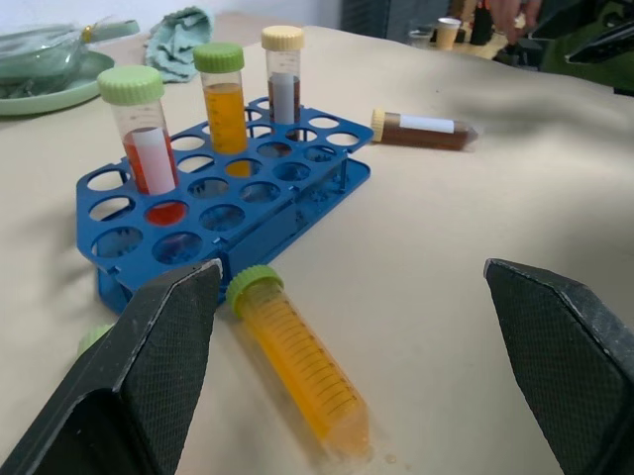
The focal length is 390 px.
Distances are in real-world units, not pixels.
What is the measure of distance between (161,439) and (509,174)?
379mm

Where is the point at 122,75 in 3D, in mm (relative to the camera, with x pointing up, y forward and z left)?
(94, 218, 110)

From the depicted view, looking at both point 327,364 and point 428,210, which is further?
point 428,210

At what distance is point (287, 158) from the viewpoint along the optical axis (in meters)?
0.297

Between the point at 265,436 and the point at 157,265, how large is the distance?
10.4 centimetres

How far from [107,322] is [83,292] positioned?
3.2 centimetres

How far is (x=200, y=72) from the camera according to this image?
25.9cm

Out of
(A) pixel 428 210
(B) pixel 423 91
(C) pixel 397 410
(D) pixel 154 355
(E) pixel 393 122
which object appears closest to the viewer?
(D) pixel 154 355

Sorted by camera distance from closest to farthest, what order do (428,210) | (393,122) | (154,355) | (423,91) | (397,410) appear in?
(154,355), (397,410), (428,210), (393,122), (423,91)

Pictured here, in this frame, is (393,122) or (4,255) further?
(393,122)

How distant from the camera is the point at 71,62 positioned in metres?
0.463

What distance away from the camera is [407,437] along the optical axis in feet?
0.585

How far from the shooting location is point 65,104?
0.445 metres

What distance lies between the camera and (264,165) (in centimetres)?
28.8

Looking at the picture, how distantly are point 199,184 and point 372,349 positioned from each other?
16.3 cm

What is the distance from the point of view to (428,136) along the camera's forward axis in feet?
1.306

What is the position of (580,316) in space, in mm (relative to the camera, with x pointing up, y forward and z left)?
(-13, 66, -45)

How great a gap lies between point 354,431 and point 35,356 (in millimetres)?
174

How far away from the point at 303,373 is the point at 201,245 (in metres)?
0.094

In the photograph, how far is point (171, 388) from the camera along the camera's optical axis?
0.233 ft

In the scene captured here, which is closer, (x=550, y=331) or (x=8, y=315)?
(x=550, y=331)

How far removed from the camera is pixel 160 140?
239 millimetres

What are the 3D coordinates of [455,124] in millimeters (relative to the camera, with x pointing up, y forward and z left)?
(121, 398, -143)
